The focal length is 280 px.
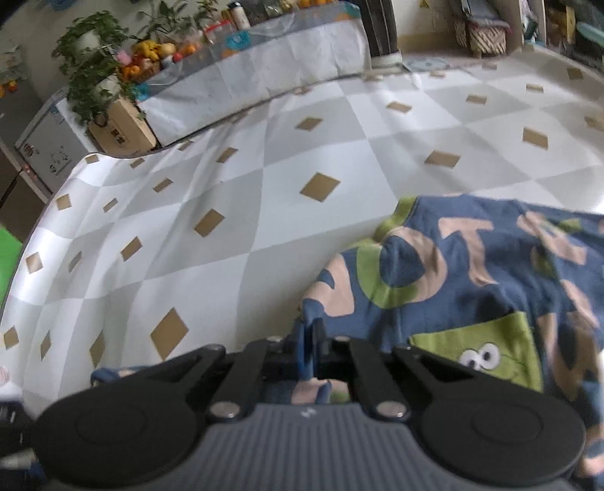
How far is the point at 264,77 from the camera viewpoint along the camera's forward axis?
47.03 inches

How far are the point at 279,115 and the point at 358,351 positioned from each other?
0.563 m

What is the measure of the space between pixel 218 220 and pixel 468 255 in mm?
326

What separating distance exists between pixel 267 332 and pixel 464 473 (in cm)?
20.4

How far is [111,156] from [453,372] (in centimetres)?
96.9

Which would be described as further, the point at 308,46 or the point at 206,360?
the point at 308,46

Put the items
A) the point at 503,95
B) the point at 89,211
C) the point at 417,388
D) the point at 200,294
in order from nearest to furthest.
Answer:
the point at 417,388 < the point at 200,294 < the point at 503,95 < the point at 89,211

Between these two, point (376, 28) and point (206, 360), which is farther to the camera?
point (376, 28)

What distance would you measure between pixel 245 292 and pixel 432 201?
188 mm

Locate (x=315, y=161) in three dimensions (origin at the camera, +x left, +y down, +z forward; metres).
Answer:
(-0.011, -0.146, 0.399)

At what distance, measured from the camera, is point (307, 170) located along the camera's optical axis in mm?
390

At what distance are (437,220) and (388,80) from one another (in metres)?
0.530

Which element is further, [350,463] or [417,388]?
[417,388]

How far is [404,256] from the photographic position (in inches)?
7.98

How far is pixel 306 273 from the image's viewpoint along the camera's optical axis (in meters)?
0.253

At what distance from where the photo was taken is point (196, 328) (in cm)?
25.3

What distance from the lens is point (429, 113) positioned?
1.380ft

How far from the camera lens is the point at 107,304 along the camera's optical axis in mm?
346

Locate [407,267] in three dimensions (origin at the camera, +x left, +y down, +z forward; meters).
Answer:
(-0.074, 0.005, 0.199)

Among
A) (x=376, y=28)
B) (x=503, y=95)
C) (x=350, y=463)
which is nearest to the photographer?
(x=350, y=463)

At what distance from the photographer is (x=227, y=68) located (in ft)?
3.697

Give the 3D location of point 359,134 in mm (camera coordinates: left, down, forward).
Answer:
(-83, -203, 415)

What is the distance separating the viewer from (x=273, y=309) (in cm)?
23.9
